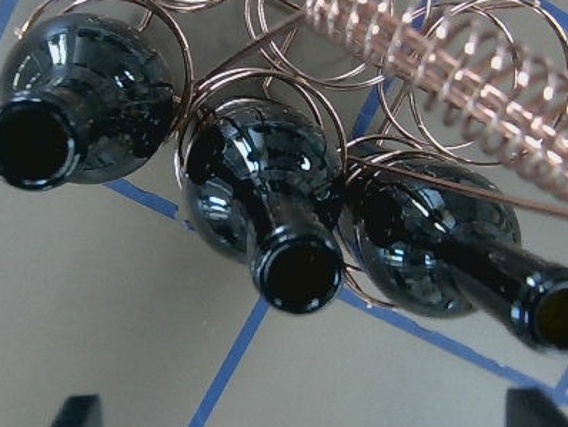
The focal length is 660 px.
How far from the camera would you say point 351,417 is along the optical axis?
0.500 metres

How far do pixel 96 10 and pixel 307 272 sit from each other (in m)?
0.280

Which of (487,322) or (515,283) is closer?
(515,283)

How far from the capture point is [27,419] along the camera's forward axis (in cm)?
46.5

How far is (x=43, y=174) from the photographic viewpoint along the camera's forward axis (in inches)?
7.03

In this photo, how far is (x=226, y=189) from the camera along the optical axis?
26.0 cm

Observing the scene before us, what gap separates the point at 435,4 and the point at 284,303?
0.985 ft

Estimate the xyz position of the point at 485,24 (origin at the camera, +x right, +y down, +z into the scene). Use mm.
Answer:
(136, -127, 440)

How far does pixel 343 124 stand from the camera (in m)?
0.443

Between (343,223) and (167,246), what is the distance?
159mm

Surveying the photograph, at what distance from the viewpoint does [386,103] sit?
1.448 ft

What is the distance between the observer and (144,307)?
45.7cm

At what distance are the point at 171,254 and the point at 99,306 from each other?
0.061 m

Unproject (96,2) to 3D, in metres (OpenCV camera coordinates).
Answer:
(-0.118, -0.133, 0.402)

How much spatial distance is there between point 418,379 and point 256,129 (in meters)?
0.300

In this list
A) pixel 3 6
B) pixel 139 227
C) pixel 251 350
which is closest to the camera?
pixel 3 6

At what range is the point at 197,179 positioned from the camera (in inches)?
10.93

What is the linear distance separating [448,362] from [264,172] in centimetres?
30.6

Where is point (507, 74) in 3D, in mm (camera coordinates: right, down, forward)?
(63, -39, 188)

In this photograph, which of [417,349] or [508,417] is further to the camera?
[417,349]

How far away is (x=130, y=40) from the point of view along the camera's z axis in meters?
0.259

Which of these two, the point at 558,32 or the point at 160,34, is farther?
the point at 558,32

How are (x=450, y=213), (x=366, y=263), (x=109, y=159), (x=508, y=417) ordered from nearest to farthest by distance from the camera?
(x=508, y=417)
(x=109, y=159)
(x=450, y=213)
(x=366, y=263)
